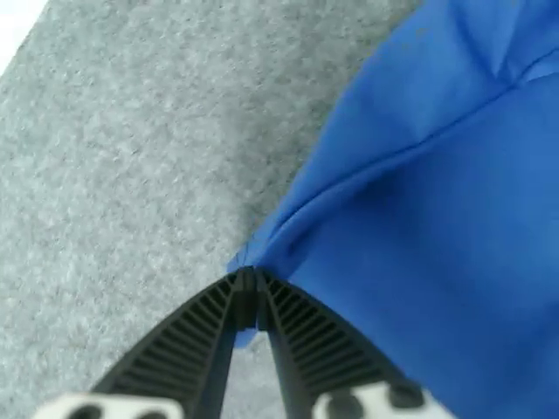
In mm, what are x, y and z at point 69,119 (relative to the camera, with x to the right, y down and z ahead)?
(-119, -52, 226)

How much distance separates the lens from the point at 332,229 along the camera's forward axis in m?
0.17

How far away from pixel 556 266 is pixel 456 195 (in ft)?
0.15

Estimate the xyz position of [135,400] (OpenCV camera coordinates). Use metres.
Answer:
(-0.026, 0.035, 0.073)

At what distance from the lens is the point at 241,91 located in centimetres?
19.5

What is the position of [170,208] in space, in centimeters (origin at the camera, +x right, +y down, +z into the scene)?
(-5.7, -0.1, 20.7)

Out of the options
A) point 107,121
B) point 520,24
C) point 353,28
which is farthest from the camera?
point 107,121

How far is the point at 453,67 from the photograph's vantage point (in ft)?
0.50

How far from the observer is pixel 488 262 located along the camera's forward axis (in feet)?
0.53

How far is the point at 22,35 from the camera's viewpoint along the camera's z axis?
23.3 centimetres

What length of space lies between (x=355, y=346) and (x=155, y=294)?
146 millimetres

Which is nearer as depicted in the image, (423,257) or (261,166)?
(423,257)

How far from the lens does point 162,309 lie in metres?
0.21

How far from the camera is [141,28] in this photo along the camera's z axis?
8.31 inches

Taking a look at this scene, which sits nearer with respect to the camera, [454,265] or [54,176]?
[454,265]

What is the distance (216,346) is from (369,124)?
0.347 ft

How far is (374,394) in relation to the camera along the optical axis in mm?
75

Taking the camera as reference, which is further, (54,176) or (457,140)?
(54,176)

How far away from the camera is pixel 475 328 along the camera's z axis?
16.3cm

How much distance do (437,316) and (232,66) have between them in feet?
0.49

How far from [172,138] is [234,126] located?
0.04 m

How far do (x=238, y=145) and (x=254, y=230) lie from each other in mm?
43

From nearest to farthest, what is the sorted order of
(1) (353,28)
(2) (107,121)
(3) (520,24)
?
(3) (520,24) < (1) (353,28) < (2) (107,121)
